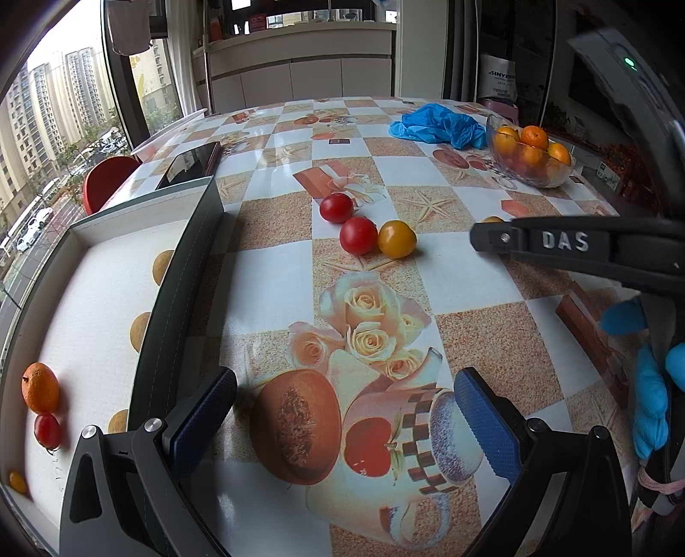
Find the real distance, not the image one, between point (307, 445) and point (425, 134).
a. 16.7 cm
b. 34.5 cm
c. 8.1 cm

b

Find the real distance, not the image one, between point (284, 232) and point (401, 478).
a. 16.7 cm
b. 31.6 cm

a

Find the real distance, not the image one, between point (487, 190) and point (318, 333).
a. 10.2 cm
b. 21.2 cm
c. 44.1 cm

b

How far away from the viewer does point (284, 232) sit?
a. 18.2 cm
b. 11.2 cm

a

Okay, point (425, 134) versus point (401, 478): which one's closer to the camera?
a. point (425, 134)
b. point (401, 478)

b

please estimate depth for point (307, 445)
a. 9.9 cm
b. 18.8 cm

a

